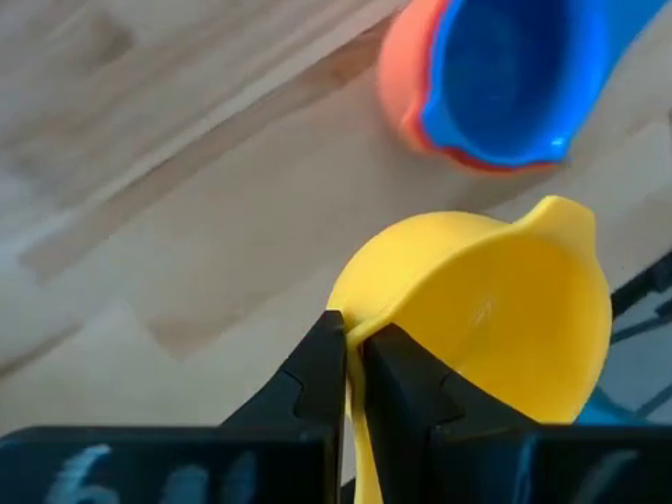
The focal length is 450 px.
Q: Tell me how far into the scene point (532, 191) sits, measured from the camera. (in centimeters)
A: 27.1 centimeters.
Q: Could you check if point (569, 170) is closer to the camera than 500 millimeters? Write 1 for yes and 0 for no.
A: 1
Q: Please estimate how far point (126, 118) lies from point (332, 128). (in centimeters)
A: 9.4 centimeters.
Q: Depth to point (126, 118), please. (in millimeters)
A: 192 millimeters.
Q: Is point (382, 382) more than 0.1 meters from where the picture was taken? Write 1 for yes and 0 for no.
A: 0
